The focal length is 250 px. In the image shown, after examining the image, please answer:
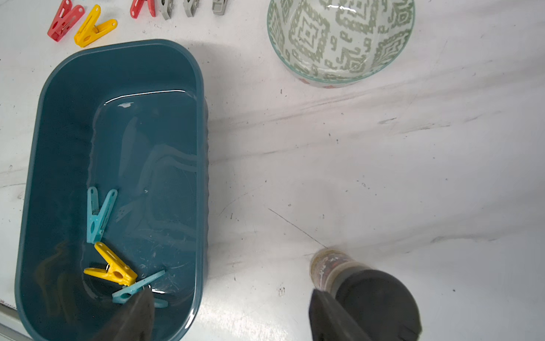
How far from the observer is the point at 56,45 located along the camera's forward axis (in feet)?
0.946

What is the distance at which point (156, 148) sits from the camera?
261 mm

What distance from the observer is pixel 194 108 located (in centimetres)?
26.8

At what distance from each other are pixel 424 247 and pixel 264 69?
222 mm

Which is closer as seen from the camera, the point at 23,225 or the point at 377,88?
the point at 23,225

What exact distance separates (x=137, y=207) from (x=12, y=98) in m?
0.237

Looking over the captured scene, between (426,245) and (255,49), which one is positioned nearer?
(426,245)

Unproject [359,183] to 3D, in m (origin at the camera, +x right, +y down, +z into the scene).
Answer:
(0.080, 0.011, 0.257)

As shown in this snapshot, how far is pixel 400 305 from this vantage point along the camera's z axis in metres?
0.142

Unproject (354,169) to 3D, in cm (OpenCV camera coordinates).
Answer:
(7.7, -0.2, 25.9)

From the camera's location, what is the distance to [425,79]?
0.273m

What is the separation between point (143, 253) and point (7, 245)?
174 millimetres

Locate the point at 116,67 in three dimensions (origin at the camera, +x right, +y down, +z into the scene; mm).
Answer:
(-163, -100, 233)

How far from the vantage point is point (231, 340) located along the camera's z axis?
23.3 cm

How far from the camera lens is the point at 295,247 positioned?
0.247 m

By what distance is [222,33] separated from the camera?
286 millimetres

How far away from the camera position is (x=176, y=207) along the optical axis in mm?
250

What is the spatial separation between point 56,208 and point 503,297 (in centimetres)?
40.7

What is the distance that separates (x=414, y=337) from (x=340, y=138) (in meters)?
0.164

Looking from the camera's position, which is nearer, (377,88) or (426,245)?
(426,245)

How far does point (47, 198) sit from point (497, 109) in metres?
0.434
